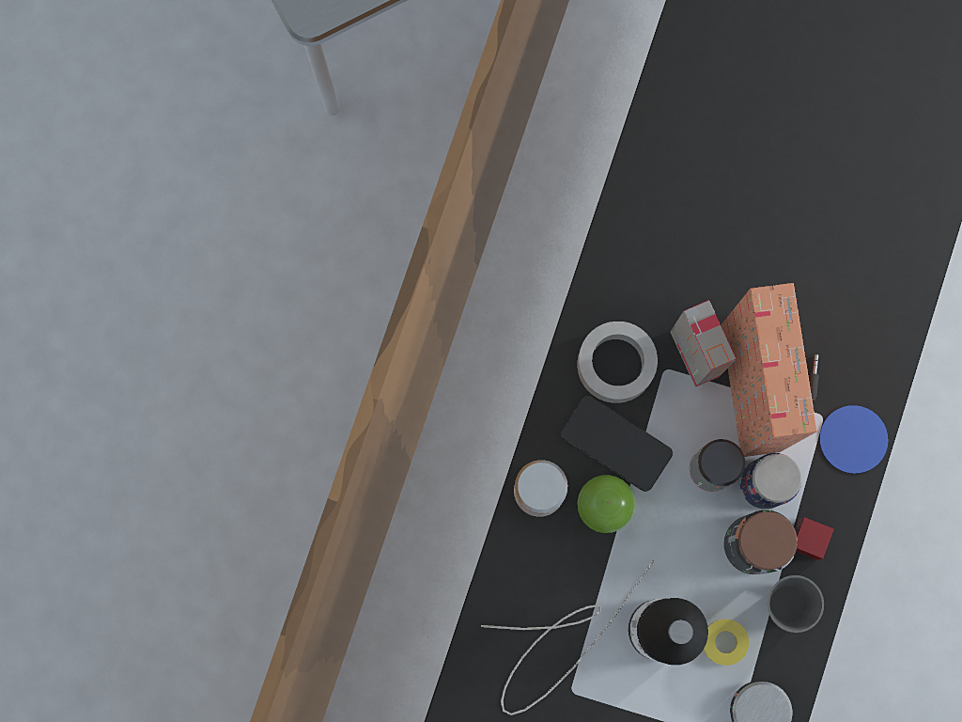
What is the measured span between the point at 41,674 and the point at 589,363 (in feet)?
4.355

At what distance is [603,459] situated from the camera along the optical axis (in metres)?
2.626

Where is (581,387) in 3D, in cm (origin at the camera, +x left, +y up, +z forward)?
(-14.7, -3.9, 264.9)

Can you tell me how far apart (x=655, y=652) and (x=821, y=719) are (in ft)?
3.462

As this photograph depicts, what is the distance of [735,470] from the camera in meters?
2.509

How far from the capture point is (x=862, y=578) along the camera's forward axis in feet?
10.926

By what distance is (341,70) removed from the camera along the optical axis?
347.0 centimetres

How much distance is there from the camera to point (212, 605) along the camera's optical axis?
10.922 feet

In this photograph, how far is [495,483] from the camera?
3358 millimetres

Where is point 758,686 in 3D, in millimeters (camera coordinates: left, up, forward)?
(-394, -462, 2553)

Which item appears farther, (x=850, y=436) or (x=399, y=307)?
(x=850, y=436)

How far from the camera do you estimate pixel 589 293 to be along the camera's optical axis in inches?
105.07

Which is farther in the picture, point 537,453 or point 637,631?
point 537,453

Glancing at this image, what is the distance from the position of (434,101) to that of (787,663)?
1.382m

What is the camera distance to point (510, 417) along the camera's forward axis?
11.073 feet

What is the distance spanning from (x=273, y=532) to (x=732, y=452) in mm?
1130

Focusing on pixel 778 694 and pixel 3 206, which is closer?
pixel 778 694
